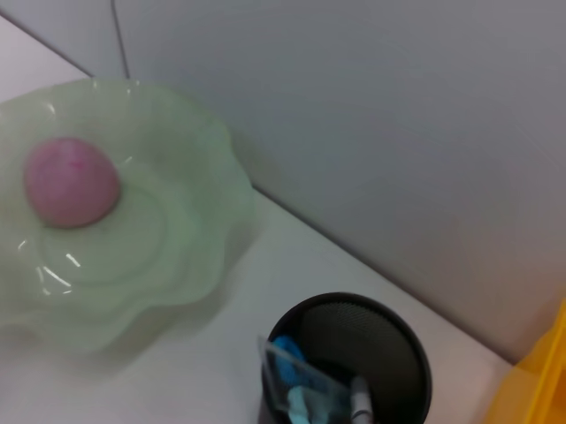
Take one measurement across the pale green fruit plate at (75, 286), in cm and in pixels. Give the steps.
Physical size ≈ 19.0 cm
Opposite edges: (126, 81), (126, 328)
Size in pixels = 328 - 81 = 247 px
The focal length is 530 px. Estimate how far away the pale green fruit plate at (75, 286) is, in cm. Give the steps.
Distance from the camera = focal length * physical size / size in pixels = 530 * 19.0 / 247 = 40.8 cm
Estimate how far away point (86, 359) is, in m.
0.35
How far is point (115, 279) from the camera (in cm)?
38.3
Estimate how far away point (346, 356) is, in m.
0.31
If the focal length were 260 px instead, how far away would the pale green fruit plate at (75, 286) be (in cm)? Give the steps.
Distance from the camera = focal length * physical size / size in pixels = 260 * 19.0 / 247 = 20.0 cm
